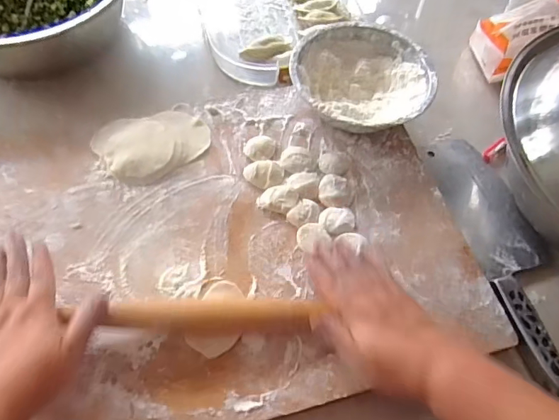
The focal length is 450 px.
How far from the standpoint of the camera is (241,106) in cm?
53.7

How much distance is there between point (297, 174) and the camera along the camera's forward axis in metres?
0.486

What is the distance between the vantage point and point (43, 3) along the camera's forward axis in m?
0.614

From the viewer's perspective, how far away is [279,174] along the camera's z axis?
48.9 centimetres

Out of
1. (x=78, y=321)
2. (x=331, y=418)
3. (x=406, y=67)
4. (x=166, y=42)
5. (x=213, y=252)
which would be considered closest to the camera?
(x=78, y=321)

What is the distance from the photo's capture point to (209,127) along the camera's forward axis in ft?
1.700

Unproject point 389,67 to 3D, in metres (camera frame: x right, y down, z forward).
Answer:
(0.135, -0.175, 0.550)

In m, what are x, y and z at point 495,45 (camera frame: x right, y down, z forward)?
(0.275, -0.209, 0.570)

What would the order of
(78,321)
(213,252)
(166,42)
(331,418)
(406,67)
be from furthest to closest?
(166,42) → (406,67) → (213,252) → (331,418) → (78,321)

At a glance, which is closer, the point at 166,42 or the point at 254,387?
the point at 254,387

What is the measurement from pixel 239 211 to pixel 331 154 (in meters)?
0.124

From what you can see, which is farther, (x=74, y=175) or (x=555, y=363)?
(x=74, y=175)

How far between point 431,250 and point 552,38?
0.256 m

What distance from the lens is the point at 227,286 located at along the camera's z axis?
418mm

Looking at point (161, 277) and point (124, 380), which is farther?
point (161, 277)

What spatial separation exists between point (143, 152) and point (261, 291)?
0.200 meters

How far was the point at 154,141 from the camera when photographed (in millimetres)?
495

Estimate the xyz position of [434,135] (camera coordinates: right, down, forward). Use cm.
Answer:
(19.2, -9.2, 55.6)

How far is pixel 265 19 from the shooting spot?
2.112ft

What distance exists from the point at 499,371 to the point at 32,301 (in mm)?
362

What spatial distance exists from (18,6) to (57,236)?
0.375 metres

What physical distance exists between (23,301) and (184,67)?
364 mm

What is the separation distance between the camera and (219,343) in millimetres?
395
